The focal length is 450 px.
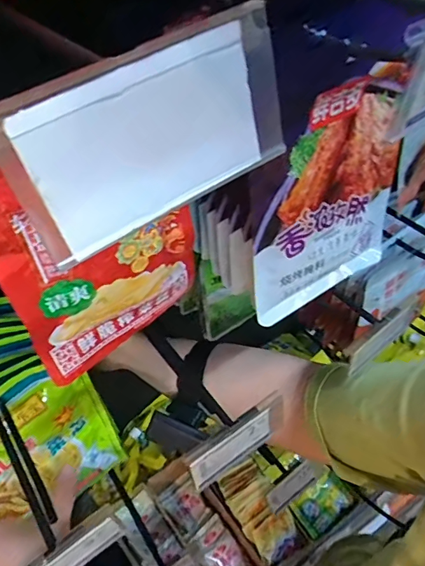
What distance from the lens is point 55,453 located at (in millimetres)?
422

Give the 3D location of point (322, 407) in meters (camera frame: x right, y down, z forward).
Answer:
(0.090, 0.103, 0.367)

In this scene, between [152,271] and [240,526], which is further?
[240,526]

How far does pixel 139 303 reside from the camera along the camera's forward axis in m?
0.281

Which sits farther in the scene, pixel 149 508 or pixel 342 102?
pixel 149 508

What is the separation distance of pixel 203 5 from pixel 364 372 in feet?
0.994

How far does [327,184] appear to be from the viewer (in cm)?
28.0

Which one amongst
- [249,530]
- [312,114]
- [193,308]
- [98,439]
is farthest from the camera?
[249,530]

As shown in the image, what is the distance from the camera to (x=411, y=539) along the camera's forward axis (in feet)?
0.989

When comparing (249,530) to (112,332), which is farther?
(249,530)

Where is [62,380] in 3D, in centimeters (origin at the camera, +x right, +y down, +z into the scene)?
(-9.1, 5.9, 27.0)

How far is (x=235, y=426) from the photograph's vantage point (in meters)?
0.302

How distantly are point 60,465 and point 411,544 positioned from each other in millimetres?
306

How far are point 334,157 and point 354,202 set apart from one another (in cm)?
4.3

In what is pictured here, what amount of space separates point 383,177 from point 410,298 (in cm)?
19.1

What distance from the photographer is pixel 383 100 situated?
10.76 inches

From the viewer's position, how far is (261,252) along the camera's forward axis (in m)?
0.279

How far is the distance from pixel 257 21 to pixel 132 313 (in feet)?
0.651

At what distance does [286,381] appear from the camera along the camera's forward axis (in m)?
0.418

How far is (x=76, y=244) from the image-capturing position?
118 millimetres

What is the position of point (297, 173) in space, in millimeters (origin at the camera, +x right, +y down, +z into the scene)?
(49, -63, 258)

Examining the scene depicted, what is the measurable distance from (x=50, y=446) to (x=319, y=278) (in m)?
0.295

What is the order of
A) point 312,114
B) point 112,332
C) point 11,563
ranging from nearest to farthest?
1. point 312,114
2. point 112,332
3. point 11,563
